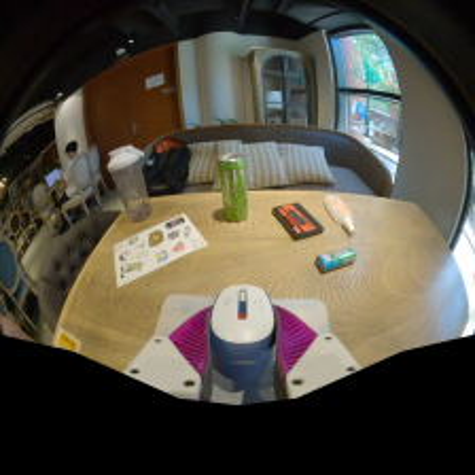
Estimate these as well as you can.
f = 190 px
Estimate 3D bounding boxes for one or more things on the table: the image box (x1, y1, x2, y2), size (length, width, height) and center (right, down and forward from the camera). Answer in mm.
- green and blue packet: [316, 248, 356, 274]; [88, 28, 21]; [186, 44, 309] mm

